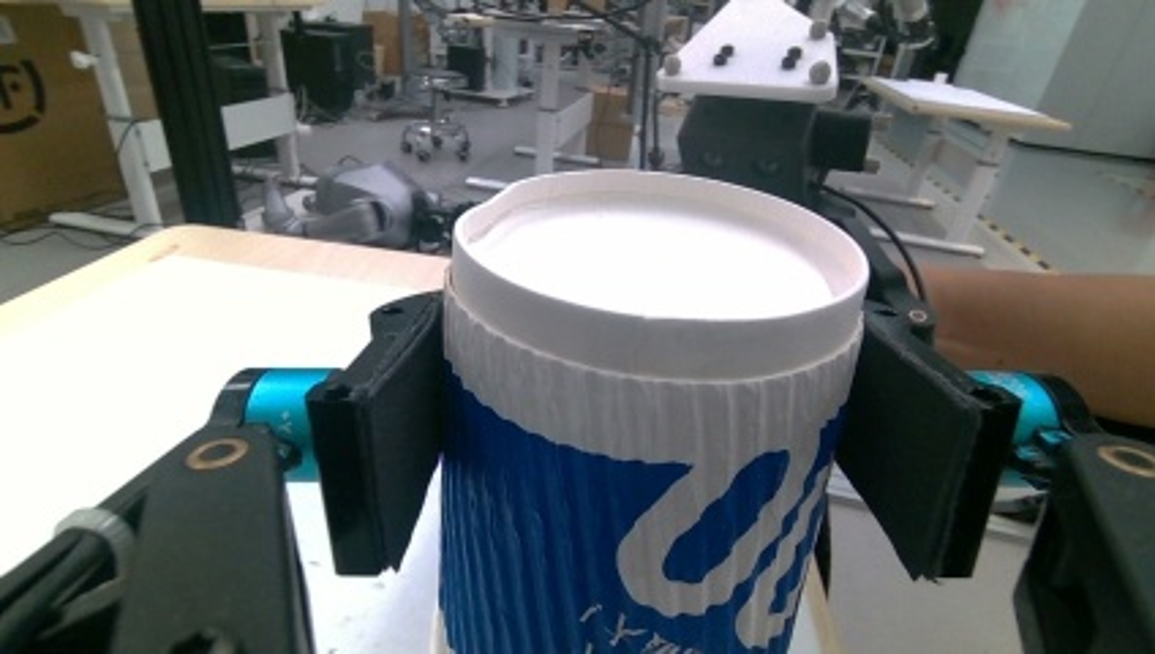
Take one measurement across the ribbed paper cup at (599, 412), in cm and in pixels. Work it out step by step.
Real size ≈ 5.5 cm
Endpoints: (451, 409), (840, 417)
Size in pixels = √((840 − 451)² + (417 − 409)²) = 389 px
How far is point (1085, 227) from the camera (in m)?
2.999
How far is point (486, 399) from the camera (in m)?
0.079
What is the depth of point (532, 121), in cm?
427.9
